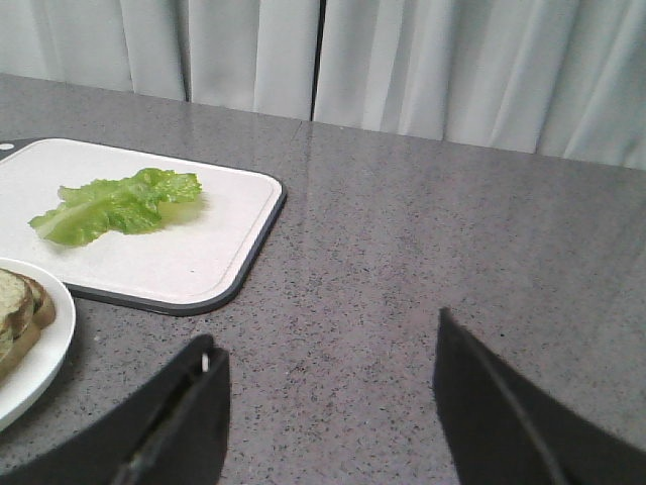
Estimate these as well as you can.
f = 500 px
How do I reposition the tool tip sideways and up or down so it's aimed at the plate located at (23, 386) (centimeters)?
18 centimetres left and 12 centimetres down
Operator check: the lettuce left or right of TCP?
left
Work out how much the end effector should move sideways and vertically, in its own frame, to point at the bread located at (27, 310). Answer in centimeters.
19 centimetres left and 9 centimetres down
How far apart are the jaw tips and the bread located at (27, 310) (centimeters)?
about 28 centimetres
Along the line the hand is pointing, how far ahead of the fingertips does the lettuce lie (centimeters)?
about 33 centimetres
